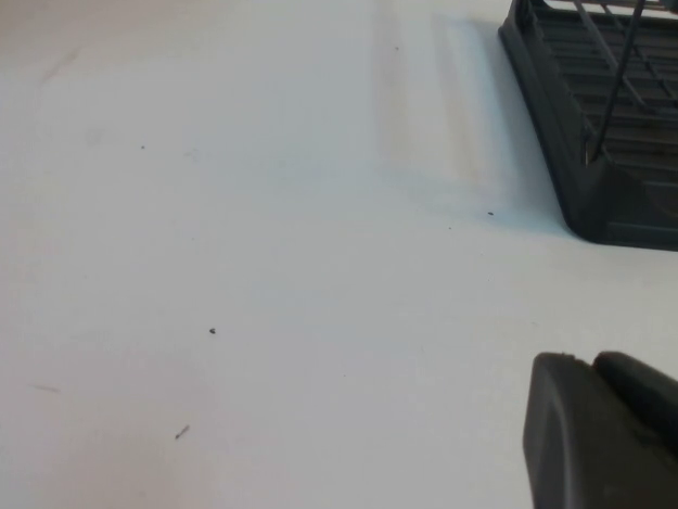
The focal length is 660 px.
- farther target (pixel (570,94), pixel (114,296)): pixel (570,94)
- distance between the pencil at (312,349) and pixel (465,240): not found
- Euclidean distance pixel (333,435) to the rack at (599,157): 21.1 cm
